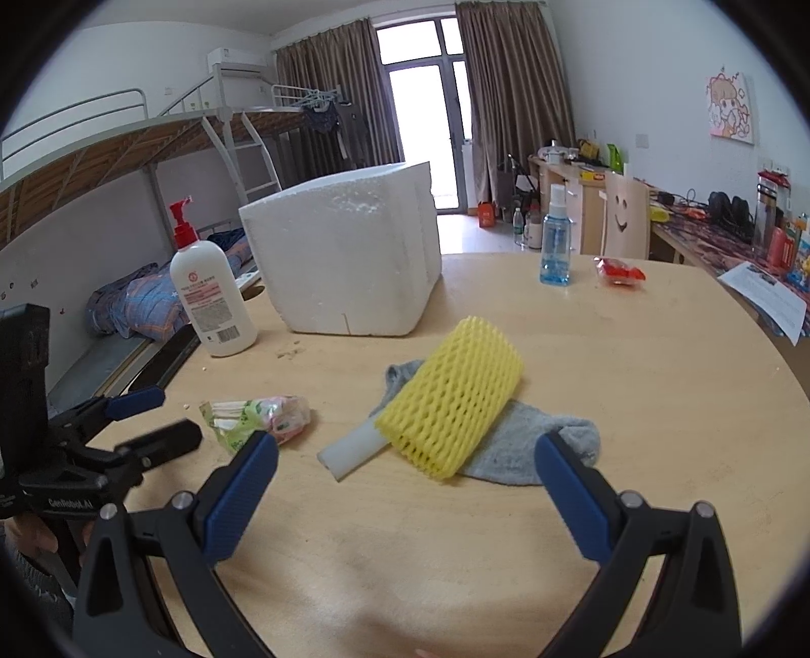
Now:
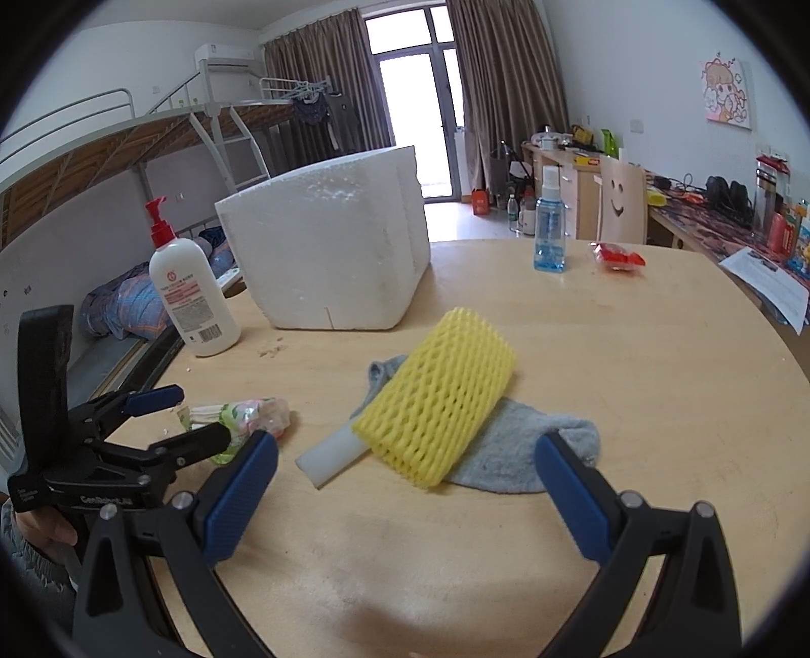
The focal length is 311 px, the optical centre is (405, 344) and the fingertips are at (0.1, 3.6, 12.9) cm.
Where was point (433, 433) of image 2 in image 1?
[449, 428]
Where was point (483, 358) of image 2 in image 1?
[494, 363]
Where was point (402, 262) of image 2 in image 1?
[417, 273]
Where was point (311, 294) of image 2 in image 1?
[330, 300]
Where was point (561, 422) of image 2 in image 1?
[565, 421]
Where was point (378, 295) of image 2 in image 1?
[395, 303]
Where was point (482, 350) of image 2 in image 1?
[494, 355]
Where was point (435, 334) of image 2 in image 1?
[451, 340]
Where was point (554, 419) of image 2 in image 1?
[558, 418]
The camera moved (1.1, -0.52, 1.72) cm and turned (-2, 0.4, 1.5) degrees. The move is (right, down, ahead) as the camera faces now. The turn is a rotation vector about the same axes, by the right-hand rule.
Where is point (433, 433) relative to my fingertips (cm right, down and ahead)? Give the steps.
Match in image 1: (449, 428)
Lens distortion: small
With the camera's turn undone = (449, 428) rotated by (2, -0.4, -1.5) degrees = (448, 415)
Parallax in y = 415 - 433 = -18 px
Pixels from centre = 415 - 344 = 71 px
Depth = (focal length * move down - pixels from centre * move ahead) / parallax = (311 * (-0.52) - 71 * 1.72) / (-18) = (-161.72 - 122.12) / (-18) = -283.84 / (-18) = 15.8 cm
Right of the camera = (x - centre x) * depth / focal length = (433 - 405) * 15.8 / 311 = 1.4 cm
Down from the camera = (y - centre y) * depth / focal length = (433 - 344) * 15.8 / 311 = 4.5 cm
Offset = (right, down, depth) - fingertips = (1.4, 4.5, 15.8) - (0.1, 3.6, 12.9) = (1.3, 0.9, 2.9) cm
If I closed now, would that point be between the fingertips? no
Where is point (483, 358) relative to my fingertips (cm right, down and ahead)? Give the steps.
Match in image 1: (494, 363)
Lens distortion: small
With the camera's turn undone = (494, 363) rotated by (2, -0.4, -1.5) degrees = (492, 350)
Parallax in x = 492 - 483 = 9 px, too small to triangulate
Depth by eye ~ 19.8 cm
Right of the camera = (x - centre x) * depth / focal length = (483 - 405) * 19.8 / 311 = 5.0 cm
Down from the camera = (y - centre y) * depth / focal length = (358 - 344) * 19.8 / 311 = 0.9 cm
Offset = (right, down, depth) - fingertips = (5.0, 0.9, 19.8) - (0.1, 3.6, 12.9) = (4.9, -2.7, 6.9) cm
If I closed now, would that point be between the fingertips? no
